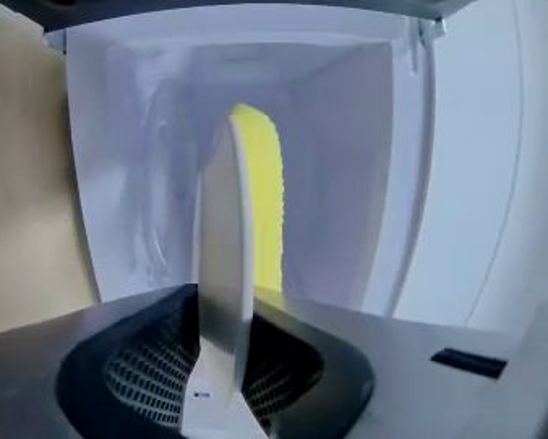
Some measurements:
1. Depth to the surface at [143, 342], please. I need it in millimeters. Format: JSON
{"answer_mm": 71}
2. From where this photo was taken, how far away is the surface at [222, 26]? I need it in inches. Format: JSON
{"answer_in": 3.8}
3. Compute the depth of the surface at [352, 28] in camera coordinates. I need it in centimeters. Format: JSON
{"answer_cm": 10.7}
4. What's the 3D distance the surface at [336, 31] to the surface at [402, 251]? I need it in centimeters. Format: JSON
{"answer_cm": 14.6}
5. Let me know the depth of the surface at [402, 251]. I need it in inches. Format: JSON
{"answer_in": 6.9}
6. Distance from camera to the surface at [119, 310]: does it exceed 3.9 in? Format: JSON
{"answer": false}
